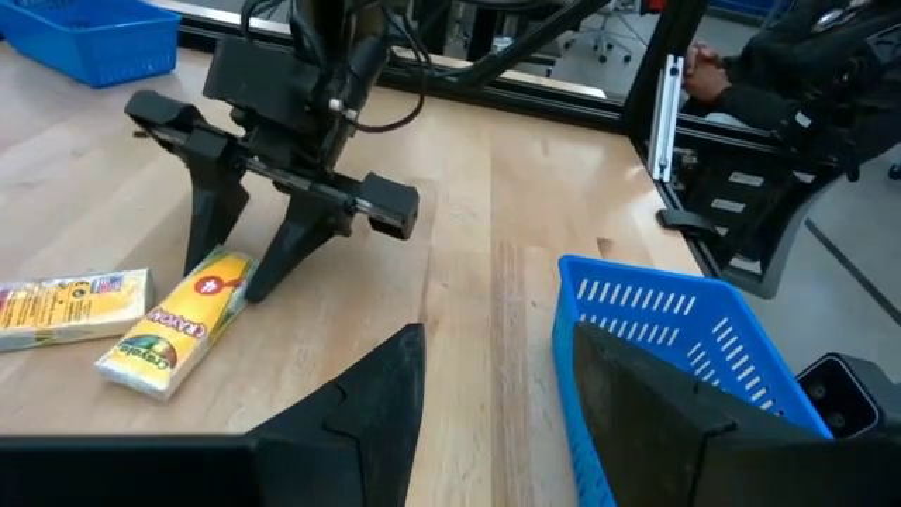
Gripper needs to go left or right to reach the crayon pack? left
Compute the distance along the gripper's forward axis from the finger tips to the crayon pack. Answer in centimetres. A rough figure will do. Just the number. 11
